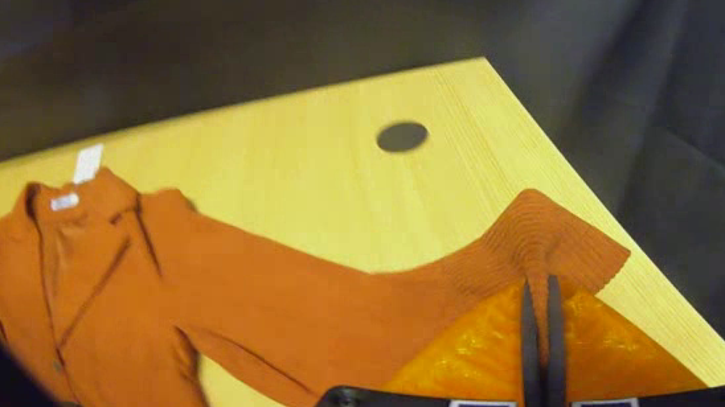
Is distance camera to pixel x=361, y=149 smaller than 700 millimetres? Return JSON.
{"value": true}

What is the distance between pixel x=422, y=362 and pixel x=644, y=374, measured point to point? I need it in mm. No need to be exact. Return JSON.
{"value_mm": 55}

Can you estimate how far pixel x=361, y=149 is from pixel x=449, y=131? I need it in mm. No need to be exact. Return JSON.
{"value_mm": 92}

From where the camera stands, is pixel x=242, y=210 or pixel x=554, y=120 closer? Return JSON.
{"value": "pixel x=242, y=210"}

